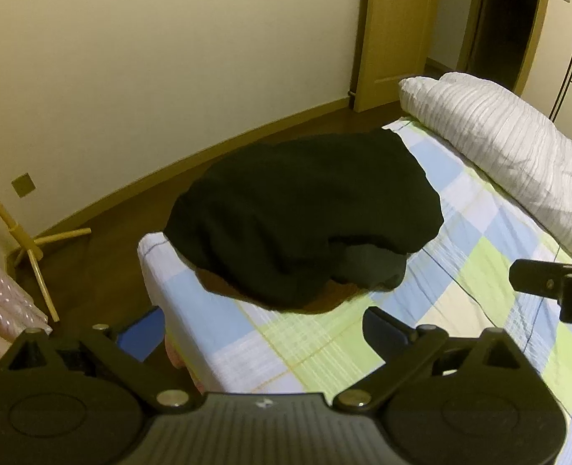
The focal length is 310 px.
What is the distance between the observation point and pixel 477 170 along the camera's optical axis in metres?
0.76

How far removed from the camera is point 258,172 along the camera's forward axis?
546mm

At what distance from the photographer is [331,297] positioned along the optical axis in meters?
0.48

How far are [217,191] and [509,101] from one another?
101.0 centimetres

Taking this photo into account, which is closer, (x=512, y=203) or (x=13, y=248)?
(x=512, y=203)

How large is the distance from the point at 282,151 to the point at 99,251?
4.008ft

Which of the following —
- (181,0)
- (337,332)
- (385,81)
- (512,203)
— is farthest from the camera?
(385,81)

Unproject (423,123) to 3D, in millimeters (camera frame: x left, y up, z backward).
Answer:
(-421, 335, -844)

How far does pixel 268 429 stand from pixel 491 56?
10.222ft

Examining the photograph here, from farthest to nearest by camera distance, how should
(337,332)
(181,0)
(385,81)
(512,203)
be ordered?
(385,81)
(181,0)
(512,203)
(337,332)

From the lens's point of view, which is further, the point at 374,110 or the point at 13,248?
the point at 374,110

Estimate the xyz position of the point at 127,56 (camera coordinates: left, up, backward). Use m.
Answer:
(0.663, 0.762, -1.046)

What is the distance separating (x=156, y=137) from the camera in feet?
4.73

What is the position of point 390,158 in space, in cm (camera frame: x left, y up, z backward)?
(-22.2, 15.7, -62.4)

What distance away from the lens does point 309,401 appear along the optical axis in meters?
0.06

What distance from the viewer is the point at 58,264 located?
1.29 metres

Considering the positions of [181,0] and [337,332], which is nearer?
[337,332]

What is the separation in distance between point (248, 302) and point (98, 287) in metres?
1.12

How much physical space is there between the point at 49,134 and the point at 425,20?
2514mm

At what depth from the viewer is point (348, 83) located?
2.00 m

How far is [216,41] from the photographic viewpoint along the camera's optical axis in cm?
126.3

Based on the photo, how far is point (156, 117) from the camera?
1.36 m

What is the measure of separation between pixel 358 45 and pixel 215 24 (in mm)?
1029
